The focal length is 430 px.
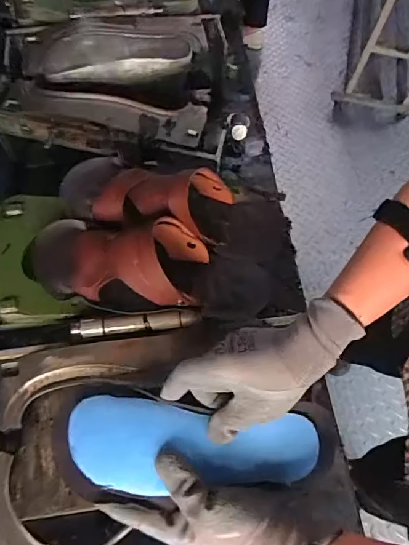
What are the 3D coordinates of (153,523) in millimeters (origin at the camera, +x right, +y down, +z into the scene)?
(-45, 221, 375)

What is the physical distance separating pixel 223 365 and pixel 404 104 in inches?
68.85

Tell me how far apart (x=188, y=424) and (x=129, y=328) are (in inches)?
5.01

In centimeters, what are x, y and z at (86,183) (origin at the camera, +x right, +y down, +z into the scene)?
(-15.2, -11.5, 54.8)

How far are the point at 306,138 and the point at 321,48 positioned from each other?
582 millimetres

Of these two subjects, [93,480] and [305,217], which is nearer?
[93,480]

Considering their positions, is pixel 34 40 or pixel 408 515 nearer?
pixel 408 515

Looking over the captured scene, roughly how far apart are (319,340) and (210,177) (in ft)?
0.78

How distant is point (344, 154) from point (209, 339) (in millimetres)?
1478

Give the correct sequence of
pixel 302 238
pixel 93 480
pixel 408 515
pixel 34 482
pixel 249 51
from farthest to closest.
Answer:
pixel 249 51 → pixel 302 238 → pixel 34 482 → pixel 93 480 → pixel 408 515

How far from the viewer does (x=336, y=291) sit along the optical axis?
373 mm

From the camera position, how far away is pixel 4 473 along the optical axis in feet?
1.38

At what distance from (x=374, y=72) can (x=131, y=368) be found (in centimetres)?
166.8

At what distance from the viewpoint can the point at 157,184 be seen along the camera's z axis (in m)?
0.50

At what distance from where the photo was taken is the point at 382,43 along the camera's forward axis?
158.9 cm

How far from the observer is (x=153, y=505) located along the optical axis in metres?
0.38

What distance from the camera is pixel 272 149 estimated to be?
1.75 metres

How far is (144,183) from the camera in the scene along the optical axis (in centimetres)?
50.5

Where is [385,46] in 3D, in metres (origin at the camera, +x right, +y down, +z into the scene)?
(0.682, -0.852, 1.601)

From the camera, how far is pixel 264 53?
2.06 m

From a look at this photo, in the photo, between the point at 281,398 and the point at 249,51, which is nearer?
the point at 281,398

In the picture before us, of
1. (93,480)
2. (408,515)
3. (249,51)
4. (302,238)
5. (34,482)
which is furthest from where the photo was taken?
(249,51)

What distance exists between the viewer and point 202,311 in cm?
47.1
